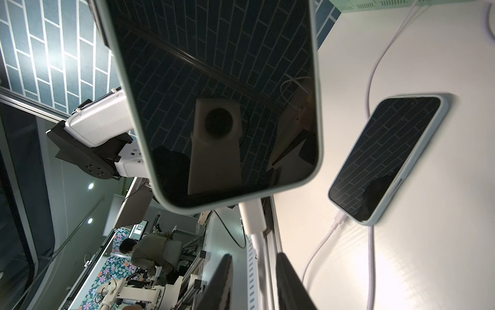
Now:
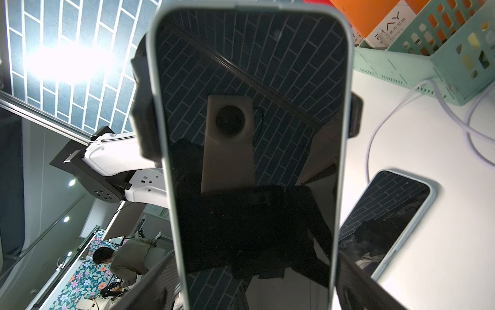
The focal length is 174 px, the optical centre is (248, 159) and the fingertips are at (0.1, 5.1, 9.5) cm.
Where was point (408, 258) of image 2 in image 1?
[416, 184]
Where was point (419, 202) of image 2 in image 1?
[427, 122]
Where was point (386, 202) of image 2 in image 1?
[386, 140]
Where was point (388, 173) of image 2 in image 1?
[390, 102]
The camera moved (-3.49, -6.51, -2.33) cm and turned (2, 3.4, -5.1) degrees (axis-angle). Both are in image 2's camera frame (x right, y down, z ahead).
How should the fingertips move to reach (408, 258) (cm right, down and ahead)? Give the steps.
Match in image 1: (416, 184)
Lens distortion: small, but non-square pixels can throw off triangulation
Depth by eye ≈ 20.6 cm
Right of the camera ≈ 19.1 cm
Down from the camera ≈ 10.9 cm
From the fingertips = (right, down, depth) - fingertips = (19.1, 10.9, 20.6) - (0.1, 5.1, 9.5) = (19.0, 5.8, 11.1) cm
Between the fingers? no
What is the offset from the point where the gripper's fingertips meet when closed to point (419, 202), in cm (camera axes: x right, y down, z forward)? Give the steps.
Match in image 1: (427, 122)
Lens distortion: small, but non-square pixels can throw off triangulation
Depth by eye ≈ 21.4 cm
Right of the camera ≈ 21.2 cm
Down from the camera ≈ 5.0 cm
From the fingertips = (right, down, depth) - fingertips = (21.2, 5.0, 21.4) - (0.1, 5.1, 9.5) = (21.1, -0.1, 11.9) cm
Between the fingers? no
